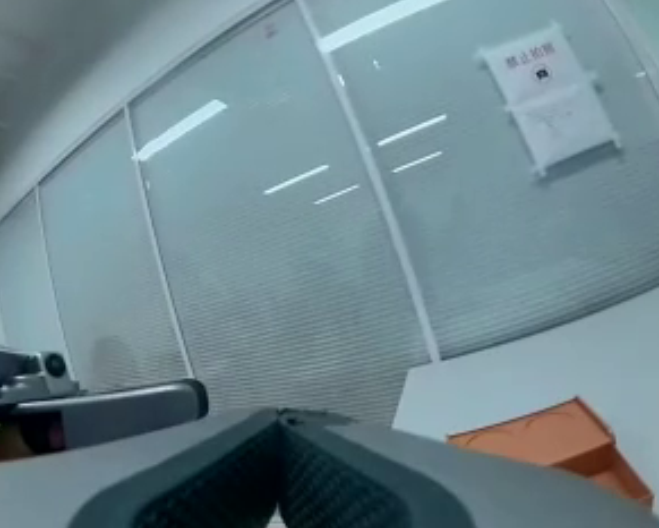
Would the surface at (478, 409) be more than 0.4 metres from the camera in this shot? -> yes
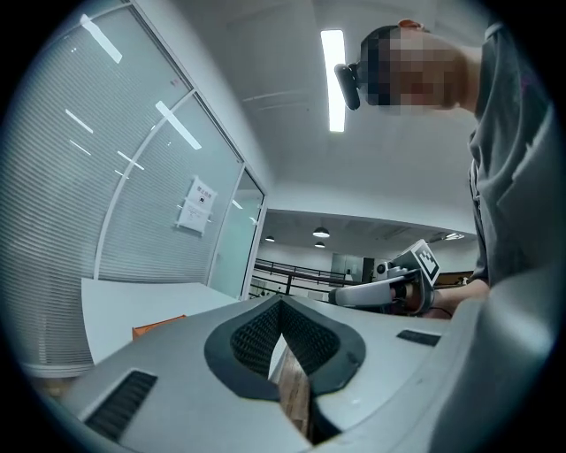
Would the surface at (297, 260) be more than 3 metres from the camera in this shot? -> yes
